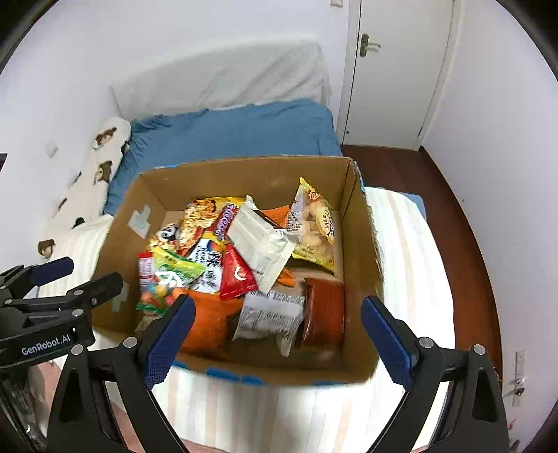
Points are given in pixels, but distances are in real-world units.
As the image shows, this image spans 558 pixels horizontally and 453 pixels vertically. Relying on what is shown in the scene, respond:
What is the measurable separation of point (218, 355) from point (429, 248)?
1.246 ft

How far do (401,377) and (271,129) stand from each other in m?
1.36

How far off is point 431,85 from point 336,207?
2018mm

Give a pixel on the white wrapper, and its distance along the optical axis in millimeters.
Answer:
[270,314], 255 millimeters

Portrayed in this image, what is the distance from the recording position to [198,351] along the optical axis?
0.24 metres

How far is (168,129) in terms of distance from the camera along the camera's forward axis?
1.24 m

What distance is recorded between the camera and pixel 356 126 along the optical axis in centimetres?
177.3

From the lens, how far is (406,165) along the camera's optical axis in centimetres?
175.1

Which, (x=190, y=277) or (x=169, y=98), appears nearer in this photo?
(x=190, y=277)

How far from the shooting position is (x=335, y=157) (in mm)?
272

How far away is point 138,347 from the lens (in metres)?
0.07

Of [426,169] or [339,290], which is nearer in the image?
[339,290]

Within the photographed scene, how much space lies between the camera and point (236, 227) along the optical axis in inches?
12.72

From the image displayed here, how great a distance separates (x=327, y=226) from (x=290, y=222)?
0.176 ft

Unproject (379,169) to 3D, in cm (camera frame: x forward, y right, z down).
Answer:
(172.4, 93.2, -60.5)

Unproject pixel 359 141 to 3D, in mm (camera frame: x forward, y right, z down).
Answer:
(1934, 851, -973)

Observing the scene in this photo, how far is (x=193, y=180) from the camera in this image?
329 millimetres

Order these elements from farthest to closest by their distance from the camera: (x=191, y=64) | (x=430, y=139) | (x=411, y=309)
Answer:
(x=430, y=139) > (x=191, y=64) > (x=411, y=309)
